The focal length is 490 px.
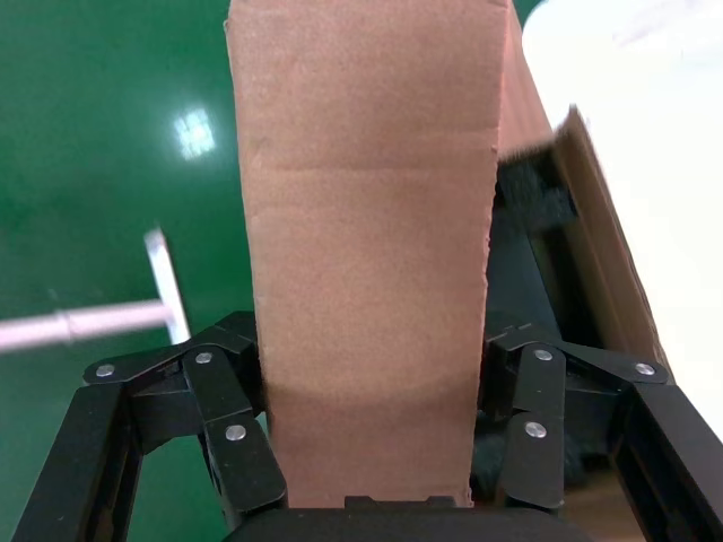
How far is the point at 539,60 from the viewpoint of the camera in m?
0.595

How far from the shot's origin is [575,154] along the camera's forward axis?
1.431 feet

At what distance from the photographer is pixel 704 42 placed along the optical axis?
55.6 cm

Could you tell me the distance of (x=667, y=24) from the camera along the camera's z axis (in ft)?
1.839

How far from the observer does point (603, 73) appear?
0.582m

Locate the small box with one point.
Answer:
[368, 226]

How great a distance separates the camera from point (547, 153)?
1.508 ft

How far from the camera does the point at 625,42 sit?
22.54 inches
